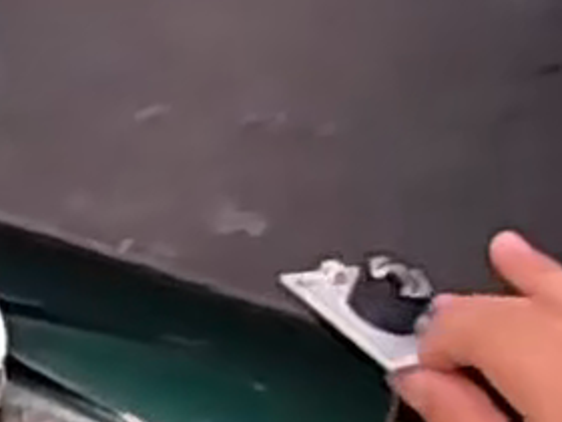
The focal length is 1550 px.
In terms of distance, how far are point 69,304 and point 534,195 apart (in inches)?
5.88

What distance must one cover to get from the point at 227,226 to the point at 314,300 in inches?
2.05

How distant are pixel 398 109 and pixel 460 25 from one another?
2.12 inches

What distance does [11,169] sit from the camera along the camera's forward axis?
1.579ft

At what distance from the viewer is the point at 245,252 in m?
0.463

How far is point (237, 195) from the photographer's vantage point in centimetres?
48.4

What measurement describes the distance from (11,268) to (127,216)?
0.147 feet

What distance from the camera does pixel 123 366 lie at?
479 mm

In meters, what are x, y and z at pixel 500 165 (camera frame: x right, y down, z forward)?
(0.070, -0.015, 0.501)

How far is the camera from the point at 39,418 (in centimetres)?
45.3

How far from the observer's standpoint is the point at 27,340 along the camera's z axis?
1.571 ft

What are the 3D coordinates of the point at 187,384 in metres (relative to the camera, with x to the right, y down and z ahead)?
(-0.029, 0.053, 0.477)

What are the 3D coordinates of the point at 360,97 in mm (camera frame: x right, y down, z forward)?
(27, -39, 528)

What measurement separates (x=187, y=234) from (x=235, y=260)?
0.018 meters

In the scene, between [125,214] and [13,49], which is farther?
[13,49]

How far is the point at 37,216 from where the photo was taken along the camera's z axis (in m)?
0.471

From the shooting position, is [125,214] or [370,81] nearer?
[125,214]

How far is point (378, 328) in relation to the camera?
43.0cm

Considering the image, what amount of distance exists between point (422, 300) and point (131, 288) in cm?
10.5

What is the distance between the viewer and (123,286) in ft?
1.618
